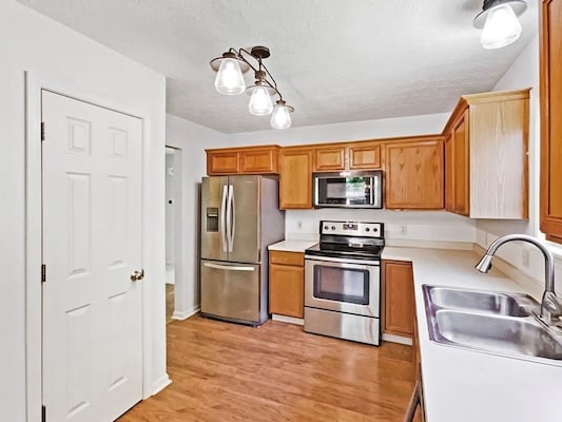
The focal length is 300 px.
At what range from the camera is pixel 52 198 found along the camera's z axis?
1608 mm

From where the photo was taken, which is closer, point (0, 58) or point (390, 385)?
point (0, 58)

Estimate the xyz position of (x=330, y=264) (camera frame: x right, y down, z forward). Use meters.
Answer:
(0.52, 0.57, 3.20)

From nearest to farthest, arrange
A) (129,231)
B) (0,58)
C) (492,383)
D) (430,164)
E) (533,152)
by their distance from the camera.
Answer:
(492,383)
(0,58)
(533,152)
(129,231)
(430,164)

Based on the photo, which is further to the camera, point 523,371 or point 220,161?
point 220,161

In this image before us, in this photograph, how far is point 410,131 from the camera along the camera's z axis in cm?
355

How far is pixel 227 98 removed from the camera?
2.89 metres

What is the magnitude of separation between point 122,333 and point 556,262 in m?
2.55

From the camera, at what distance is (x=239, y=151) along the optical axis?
385 centimetres

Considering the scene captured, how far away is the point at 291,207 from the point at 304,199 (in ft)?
0.64

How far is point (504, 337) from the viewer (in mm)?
1423

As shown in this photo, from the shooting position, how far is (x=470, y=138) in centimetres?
188

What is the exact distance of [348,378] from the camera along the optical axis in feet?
8.05

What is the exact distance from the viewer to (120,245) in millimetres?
1988

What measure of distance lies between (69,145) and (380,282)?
2798 millimetres

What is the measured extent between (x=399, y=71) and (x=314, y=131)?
1764 millimetres

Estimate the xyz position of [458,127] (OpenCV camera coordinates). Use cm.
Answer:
(135, -64, 234)

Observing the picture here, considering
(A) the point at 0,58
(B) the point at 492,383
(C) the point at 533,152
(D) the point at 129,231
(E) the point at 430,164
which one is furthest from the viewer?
(E) the point at 430,164

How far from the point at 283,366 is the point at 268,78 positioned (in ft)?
7.96

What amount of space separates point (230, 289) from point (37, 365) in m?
2.12

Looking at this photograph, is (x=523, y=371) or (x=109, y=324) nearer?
(x=523, y=371)

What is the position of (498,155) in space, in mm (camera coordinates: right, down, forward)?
(1299, -330, 1826)

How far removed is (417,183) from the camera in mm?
3251
